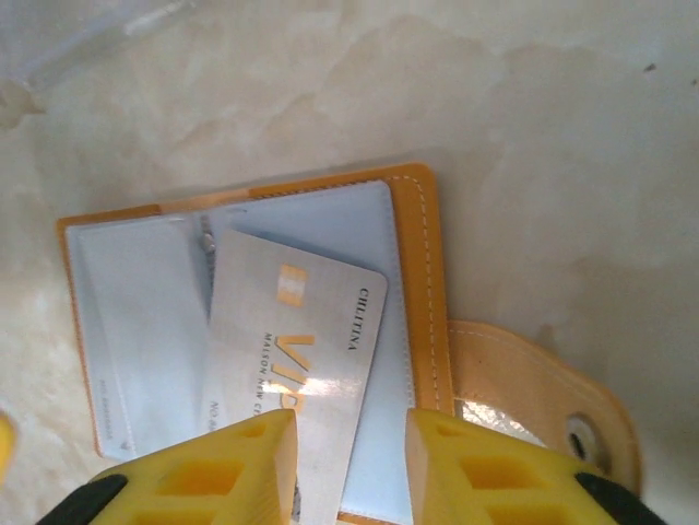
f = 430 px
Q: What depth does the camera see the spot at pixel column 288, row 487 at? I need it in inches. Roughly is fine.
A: 3 inches.
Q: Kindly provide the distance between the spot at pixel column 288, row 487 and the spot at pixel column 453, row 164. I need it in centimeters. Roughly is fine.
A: 8 centimeters.
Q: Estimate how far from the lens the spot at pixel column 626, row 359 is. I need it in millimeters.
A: 94 millimeters.
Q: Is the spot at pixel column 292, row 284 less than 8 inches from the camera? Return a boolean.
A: True
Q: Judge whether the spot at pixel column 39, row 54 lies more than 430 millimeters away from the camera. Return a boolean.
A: False
